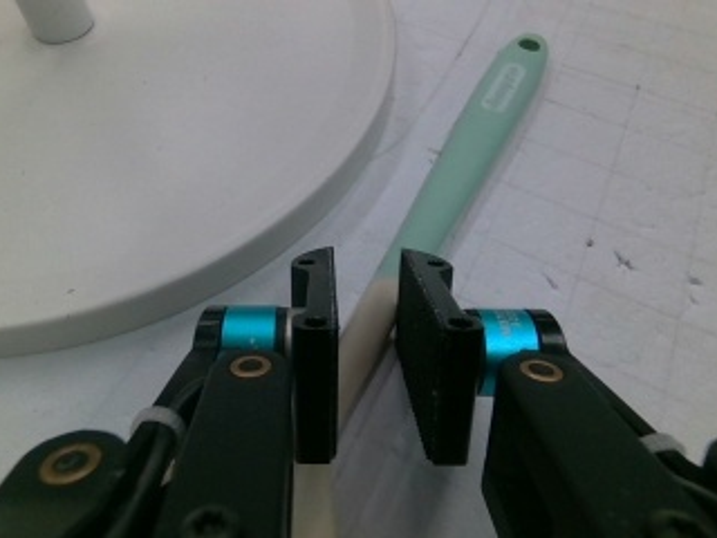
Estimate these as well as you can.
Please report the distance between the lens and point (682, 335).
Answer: 11.7 centimeters
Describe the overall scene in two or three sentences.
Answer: A black two-fingered gripper with bright blue fittings reaches over a pale surface marked with faint grid lines. A long utensil, part green and part cream, lies between and beyond its jaws. A large round white base with an upright piece on it sits at the upper left.
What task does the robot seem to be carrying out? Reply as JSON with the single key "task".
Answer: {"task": "grasping a long-handled utensil lying on the table"}
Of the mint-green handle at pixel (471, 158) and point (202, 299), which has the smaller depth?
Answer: Point (202, 299)
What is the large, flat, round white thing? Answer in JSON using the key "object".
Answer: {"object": "a round white base or disc with an upright piece on it"}
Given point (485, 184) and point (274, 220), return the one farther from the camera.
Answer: Point (485, 184)
